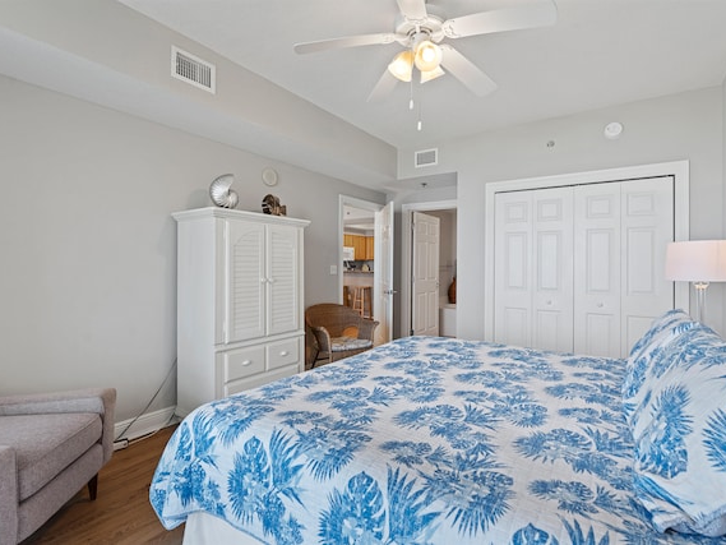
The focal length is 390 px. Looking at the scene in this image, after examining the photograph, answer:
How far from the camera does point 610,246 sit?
3465mm

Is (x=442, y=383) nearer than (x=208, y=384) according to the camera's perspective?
Yes

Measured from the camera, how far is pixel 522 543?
2.67 ft

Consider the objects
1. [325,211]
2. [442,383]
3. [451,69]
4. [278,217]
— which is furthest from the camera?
[325,211]

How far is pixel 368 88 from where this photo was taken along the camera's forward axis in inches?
126

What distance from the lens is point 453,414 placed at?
1423 millimetres

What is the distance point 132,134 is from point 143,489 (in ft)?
7.66

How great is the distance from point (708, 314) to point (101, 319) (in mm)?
4588

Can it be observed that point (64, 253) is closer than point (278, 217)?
Yes

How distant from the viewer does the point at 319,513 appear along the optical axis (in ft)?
3.62

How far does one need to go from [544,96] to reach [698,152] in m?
1.32

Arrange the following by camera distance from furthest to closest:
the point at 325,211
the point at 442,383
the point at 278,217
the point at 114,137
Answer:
the point at 325,211 → the point at 278,217 → the point at 114,137 → the point at 442,383

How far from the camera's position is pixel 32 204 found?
2407 mm

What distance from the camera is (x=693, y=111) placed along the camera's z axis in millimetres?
3122

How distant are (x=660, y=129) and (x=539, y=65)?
1.38 meters

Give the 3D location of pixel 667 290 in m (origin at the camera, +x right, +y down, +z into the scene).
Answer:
(2.56, 0.15, 3.22)

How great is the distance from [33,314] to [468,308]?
364 centimetres

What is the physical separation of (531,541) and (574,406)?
2.69ft

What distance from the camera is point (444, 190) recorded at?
5166 millimetres

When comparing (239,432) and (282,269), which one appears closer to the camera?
(239,432)

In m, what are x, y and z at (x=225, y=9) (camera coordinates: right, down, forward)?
(-0.79, -1.51, 2.27)

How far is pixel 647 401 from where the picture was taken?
3.54 ft

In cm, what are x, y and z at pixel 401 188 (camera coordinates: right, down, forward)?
(53, -115, 533)
